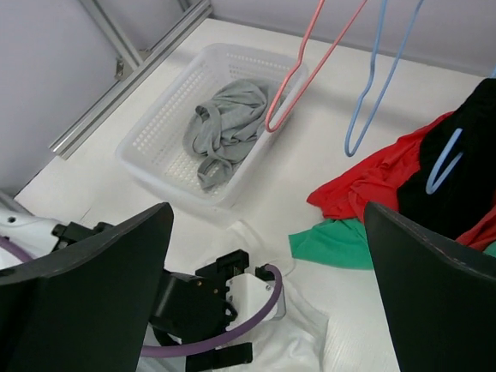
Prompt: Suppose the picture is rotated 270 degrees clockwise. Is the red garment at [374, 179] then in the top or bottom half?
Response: top

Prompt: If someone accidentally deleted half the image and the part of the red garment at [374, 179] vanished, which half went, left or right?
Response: right

